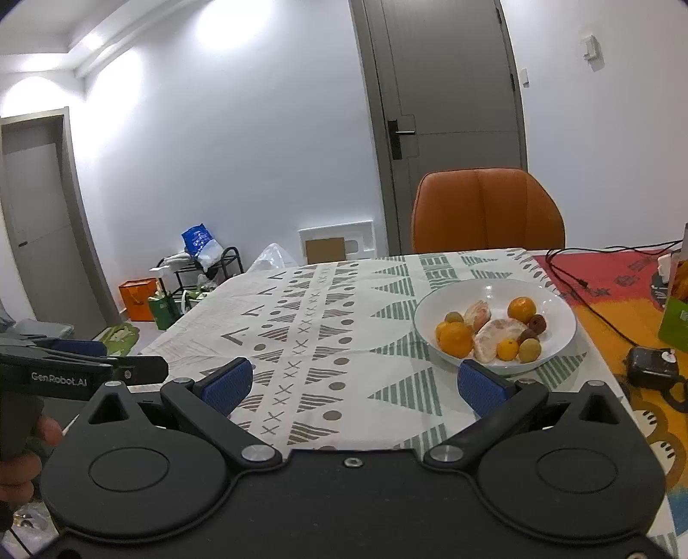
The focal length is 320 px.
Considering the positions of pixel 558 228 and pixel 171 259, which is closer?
pixel 558 228

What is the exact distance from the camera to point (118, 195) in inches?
79.98

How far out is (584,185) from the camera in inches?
40.68

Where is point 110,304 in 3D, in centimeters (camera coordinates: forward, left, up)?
(224.8, 216.6, -18.1)

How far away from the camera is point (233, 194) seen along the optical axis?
1941 millimetres

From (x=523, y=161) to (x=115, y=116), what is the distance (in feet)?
9.752

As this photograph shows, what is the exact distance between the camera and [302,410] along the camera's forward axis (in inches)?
12.51

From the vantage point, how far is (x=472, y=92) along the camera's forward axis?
59.12 inches

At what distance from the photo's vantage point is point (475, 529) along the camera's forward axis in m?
0.036

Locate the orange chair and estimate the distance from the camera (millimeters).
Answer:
(486,211), 893 millimeters

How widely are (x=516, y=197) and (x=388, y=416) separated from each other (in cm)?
82.3

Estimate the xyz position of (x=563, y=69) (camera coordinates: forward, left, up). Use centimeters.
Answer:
(90.5, -88.5, 90.4)

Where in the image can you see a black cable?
[582,283]

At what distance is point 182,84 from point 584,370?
2463 mm

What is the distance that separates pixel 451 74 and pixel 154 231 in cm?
232.9

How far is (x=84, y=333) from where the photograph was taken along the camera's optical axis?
2.006 m

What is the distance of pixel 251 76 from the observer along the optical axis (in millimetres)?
1611

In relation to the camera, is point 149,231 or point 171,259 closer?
point 171,259

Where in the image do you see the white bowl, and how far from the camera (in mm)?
(559,340), 309 mm

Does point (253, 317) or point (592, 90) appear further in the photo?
point (592, 90)
